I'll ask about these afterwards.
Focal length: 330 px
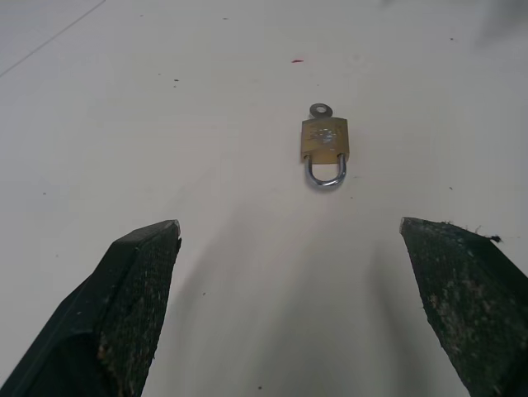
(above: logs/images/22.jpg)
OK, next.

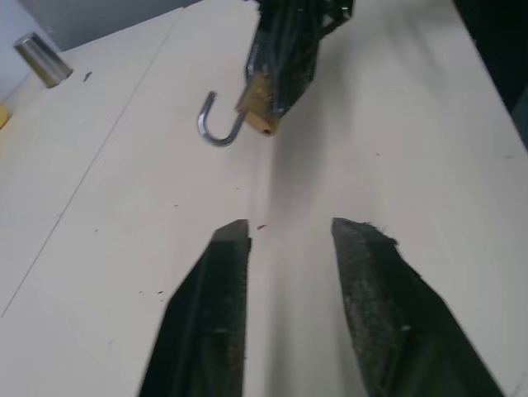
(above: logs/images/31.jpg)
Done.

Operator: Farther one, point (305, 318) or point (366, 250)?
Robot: The more distant is point (305, 318).
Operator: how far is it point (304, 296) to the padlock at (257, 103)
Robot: About 104 mm apart.
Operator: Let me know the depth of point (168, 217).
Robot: The depth is 251 mm.
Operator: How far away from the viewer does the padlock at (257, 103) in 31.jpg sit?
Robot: I'd estimate 150 mm.
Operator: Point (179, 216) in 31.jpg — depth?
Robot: I'd estimate 247 mm.
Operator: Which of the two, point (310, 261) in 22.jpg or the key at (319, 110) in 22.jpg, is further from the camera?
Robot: Farther: the key at (319, 110) in 22.jpg
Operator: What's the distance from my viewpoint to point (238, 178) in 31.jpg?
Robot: About 250 mm from the camera.
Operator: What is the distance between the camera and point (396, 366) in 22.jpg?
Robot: About 104 mm from the camera.
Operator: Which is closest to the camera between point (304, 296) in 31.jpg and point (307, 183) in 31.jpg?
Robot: Point (304, 296) in 31.jpg sits closer.
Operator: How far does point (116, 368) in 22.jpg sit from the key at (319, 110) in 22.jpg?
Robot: I'd say 153 mm.
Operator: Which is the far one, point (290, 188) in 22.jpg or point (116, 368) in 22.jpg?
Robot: Looks like point (290, 188) in 22.jpg.
